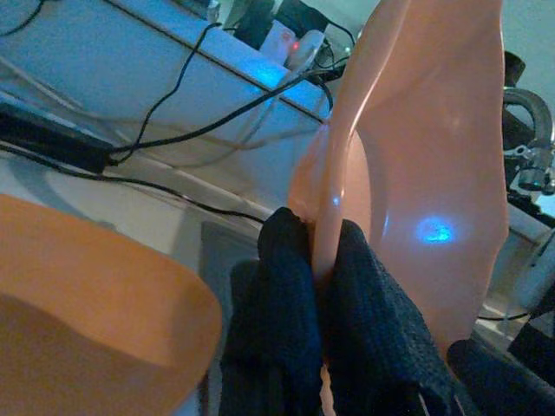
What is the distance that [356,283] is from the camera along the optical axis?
67mm

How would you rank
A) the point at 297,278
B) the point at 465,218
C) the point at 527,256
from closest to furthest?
the point at 297,278 → the point at 465,218 → the point at 527,256

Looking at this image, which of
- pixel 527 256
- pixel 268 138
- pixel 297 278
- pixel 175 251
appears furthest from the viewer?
pixel 527 256

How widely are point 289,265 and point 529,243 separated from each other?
76.5 centimetres

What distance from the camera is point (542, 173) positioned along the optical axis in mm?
353

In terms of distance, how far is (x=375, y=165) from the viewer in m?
0.183

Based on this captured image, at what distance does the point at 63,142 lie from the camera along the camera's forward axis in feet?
1.346

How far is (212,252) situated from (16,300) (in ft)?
0.702

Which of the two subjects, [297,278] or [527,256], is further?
[527,256]

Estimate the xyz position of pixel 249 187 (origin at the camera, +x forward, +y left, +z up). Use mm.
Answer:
(545, 47, 37)

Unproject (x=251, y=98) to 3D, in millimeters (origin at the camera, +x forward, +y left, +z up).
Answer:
(491, 39, 159)

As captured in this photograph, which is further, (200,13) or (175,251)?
(200,13)

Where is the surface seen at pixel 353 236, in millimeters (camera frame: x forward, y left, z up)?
(77, -16, -5)

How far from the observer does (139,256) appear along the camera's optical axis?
10.71 inches

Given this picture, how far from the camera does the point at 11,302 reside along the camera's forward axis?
197 millimetres

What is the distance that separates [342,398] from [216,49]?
0.470 meters

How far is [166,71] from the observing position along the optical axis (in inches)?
17.95

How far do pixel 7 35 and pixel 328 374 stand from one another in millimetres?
534

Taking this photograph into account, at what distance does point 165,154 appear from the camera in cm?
49.8

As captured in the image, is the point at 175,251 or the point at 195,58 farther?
the point at 195,58

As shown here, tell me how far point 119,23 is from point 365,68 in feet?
1.524

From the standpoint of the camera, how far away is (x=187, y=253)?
36.7cm

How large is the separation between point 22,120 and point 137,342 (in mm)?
322
